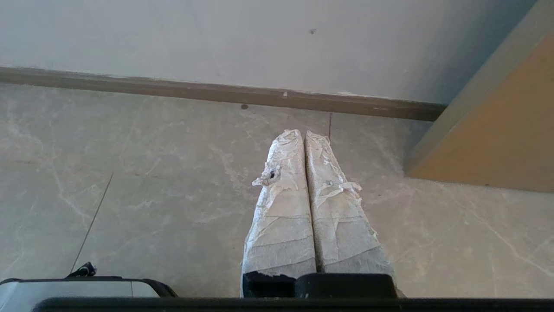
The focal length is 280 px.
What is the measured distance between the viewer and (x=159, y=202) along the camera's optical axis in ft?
2.472

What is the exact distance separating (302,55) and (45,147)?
0.803 m

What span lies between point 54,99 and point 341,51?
92.9 centimetres

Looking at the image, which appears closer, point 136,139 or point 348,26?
point 348,26

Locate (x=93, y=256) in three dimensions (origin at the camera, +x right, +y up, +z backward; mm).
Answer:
(-447, -239, -675)

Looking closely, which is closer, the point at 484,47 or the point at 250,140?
the point at 484,47

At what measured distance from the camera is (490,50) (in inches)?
24.86

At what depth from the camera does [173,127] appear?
0.859 meters

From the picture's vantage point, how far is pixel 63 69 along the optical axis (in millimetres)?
879

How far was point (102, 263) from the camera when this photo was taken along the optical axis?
0.668 metres

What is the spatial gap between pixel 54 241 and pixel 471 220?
1.059m

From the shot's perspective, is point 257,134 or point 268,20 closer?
point 268,20

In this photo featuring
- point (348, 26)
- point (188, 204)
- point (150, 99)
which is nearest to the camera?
point (348, 26)

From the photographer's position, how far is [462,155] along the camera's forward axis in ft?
2.051

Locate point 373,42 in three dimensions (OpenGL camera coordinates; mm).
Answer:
(223, 270, -651)

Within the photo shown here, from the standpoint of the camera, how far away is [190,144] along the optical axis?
2.732 ft

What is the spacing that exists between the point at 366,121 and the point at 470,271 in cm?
47.0

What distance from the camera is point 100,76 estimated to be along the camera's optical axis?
2.905 feet

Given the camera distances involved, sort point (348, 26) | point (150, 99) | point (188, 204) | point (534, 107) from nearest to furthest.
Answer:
point (534, 107) < point (348, 26) < point (188, 204) < point (150, 99)

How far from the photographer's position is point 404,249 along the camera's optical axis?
688 mm

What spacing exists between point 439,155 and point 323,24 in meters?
0.398

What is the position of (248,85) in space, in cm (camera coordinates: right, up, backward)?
(-9.0, 21.6, -84.0)

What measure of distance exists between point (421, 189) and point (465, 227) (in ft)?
0.441
